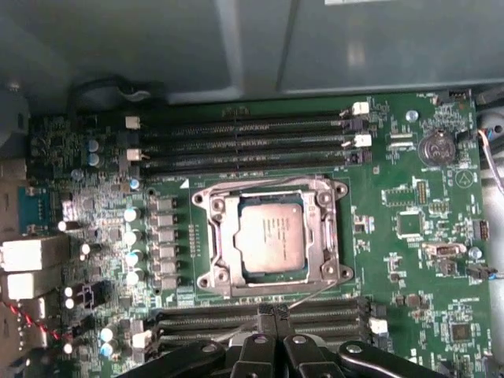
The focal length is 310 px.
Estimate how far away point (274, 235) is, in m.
0.200
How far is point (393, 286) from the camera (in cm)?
20.7
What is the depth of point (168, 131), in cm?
20.9
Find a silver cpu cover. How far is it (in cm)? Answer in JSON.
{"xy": [327, 237], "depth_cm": 20.2}
